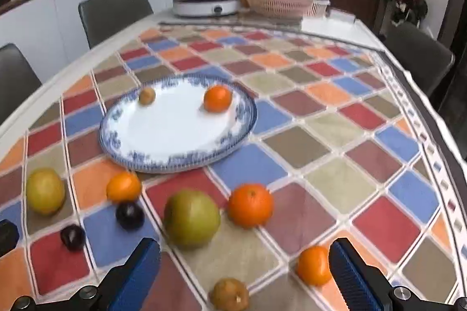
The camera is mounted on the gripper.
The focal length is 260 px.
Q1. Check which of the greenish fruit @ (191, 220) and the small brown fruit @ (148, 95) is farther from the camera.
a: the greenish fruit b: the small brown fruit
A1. b

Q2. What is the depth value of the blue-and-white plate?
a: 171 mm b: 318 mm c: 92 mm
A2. b

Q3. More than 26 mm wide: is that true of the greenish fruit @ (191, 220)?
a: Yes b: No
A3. a

